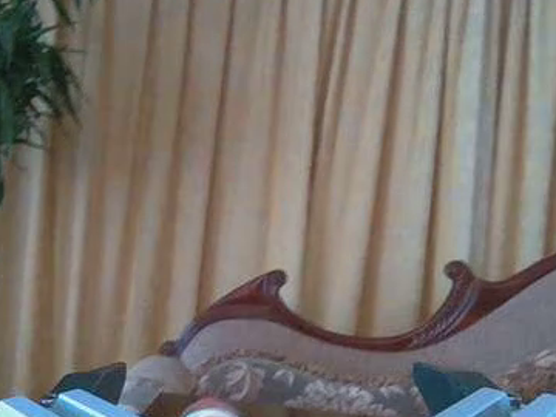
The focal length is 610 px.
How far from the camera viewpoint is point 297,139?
2.459 meters

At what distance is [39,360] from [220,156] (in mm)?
1125

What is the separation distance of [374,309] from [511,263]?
1.853 ft

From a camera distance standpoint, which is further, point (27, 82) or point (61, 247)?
point (61, 247)

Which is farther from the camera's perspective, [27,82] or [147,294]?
[147,294]

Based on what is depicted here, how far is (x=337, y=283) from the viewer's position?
2.448m

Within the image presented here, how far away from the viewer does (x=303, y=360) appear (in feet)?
5.877

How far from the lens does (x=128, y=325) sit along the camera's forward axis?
247.4 centimetres

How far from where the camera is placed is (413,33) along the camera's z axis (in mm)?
2489

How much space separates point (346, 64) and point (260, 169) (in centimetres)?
54.7

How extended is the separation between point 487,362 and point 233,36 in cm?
156.5

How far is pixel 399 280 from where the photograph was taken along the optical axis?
7.962 ft

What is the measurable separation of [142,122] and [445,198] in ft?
4.101

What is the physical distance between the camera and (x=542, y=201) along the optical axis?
2.454m

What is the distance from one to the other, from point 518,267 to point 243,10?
1508 mm

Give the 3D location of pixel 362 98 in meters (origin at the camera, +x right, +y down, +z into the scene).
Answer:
(0.335, -0.441, 2.488)

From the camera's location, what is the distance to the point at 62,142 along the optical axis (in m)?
2.483

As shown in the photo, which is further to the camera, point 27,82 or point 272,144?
point 272,144

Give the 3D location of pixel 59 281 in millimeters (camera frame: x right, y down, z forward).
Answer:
(-901, 303, 2447)

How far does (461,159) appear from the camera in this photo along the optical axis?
2.426m

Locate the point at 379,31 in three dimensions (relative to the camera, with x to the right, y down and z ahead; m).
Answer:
(0.402, -0.707, 2.495)
